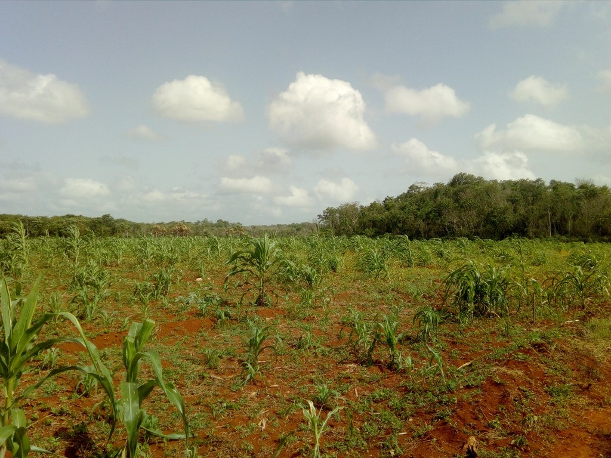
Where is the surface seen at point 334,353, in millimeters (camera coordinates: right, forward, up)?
(336, 4160, -1446)

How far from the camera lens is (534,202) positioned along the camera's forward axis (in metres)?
30.2

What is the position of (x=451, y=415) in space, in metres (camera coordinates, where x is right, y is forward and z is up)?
(1.16, 2.83, -1.47)

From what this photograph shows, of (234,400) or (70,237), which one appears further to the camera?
(70,237)

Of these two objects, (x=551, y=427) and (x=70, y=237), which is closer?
(x=551, y=427)

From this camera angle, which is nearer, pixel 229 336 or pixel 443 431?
pixel 443 431

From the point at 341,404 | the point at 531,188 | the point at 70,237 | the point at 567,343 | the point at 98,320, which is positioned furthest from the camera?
the point at 531,188

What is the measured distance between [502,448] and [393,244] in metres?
9.12

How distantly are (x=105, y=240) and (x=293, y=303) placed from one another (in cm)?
759

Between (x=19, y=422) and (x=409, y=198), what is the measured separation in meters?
45.0

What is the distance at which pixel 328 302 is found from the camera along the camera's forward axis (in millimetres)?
5980

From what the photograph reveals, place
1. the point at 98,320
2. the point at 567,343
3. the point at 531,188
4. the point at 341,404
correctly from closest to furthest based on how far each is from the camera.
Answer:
the point at 341,404 < the point at 567,343 < the point at 98,320 < the point at 531,188

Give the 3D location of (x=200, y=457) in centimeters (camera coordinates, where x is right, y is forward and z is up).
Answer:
(-68, 233, -149)

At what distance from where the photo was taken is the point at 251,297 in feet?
21.3

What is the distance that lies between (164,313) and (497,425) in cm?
465

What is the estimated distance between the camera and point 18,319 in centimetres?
207

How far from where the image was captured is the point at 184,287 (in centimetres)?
711

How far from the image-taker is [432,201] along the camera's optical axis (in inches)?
1507

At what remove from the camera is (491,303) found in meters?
5.24

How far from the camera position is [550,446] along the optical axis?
244 cm

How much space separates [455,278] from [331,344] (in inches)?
93.6

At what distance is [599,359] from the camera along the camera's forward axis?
3637 millimetres

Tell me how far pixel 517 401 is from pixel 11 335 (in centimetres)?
365
